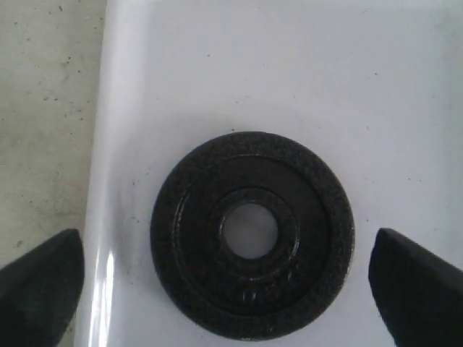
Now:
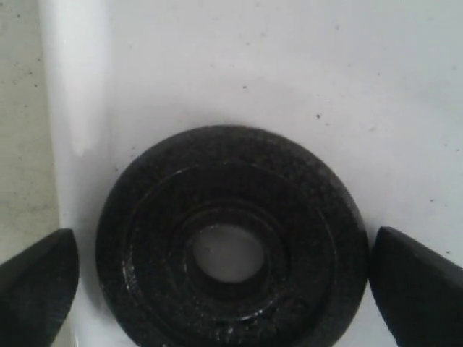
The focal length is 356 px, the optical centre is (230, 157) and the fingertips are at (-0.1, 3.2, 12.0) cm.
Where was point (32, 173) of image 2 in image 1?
[64, 185]
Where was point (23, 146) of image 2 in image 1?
[62, 163]
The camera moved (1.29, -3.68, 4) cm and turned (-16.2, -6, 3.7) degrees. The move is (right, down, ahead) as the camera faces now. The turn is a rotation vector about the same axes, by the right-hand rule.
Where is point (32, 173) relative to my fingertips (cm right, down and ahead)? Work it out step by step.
In image 1: (64, 185)
Lens distortion: small
Corrected for the turn = (64, 185) rotated by (16.2, 6, -3.7) degrees = (105, 94)
Disparity in y = 94 - 173 = -79 px
Pixels from centre = 94 - 157 = -63 px
Depth = (focal length * move down - pixels from centre * move ahead) / disparity = (356 * (-3.68) - (-63) * 4) / (-79) = (-1310.08 - (-252)) / (-79) = -1058.08 / (-79) = 13.4 cm
Right of the camera = (x - centre x) * depth / focal length = (32 - 230) * 13.4 / 356 = -7.5 cm
Down from the camera = (y - centre y) * depth / focal length = (173 - 157) * 13.4 / 356 = 0.6 cm
From the fingertips = (right, down, depth) - fingertips = (-7.5, 0.6, 13.4) - (-0.1, 3.2, 12.0) = (-7.4, -2.6, 1.4) cm
Between the fingers? no
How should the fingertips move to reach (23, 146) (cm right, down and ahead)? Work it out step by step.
In image 1: (62, 163)
Lens distortion: small
Corrected for the turn = (62, 163) rotated by (16.2, 6, -3.7) degrees = (99, 72)
Disparity in x = 99 - 23 = 76 px
Pixels from centre = 99 - 230 = -131 px
Depth = (focal length * move right - pixels from centre * move ahead) / disparity = (356 * 1.29 - (-131) * 4) / 76 = (459.24 - (-524)) / 76 = 983.24 / 76 = 12.9 cm
Right of the camera = (x - centre x) * depth / focal length = (23 - 230) * 12.9 / 356 = -7.5 cm
Down from the camera = (y - centre y) * depth / focal length = (146 - 157) * 12.9 / 356 = -0.4 cm
From the fingertips = (right, down, depth) - fingertips = (-7.5, -0.4, 12.9) - (-0.1, 3.2, 12.0) = (-7.4, -3.6, 0.9) cm
Between the fingers? no
